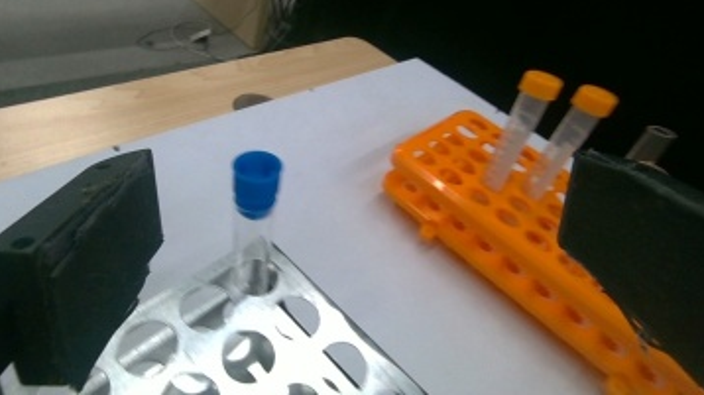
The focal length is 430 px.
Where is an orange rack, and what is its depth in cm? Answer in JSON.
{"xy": [496, 226], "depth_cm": 26.8}
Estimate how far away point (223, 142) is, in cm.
34.0
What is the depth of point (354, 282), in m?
0.270
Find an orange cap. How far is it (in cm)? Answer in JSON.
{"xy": [541, 85], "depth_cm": 25.5}
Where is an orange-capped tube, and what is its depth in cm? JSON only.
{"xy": [594, 99], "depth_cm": 25.5}
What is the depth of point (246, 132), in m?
0.356
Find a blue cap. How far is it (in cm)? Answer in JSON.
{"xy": [258, 166], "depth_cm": 14.3}
